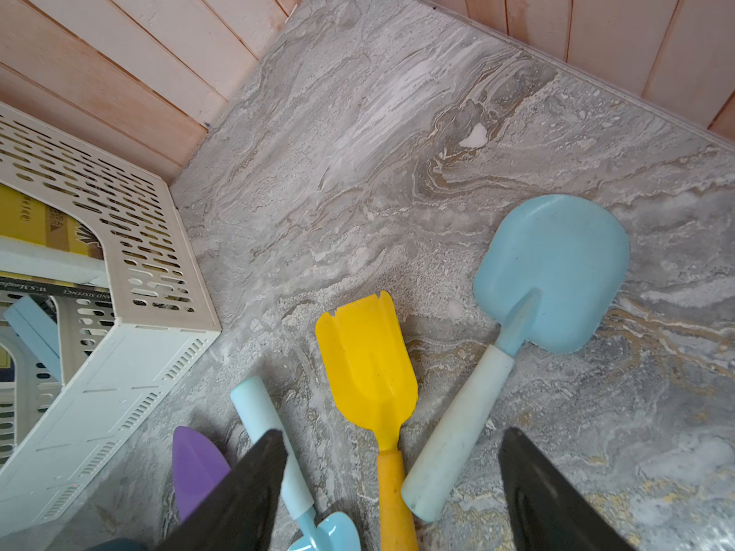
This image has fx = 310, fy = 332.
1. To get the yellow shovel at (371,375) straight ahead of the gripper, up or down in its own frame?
down
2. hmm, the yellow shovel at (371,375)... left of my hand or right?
left
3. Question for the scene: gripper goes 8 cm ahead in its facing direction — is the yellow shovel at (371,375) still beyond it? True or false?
true
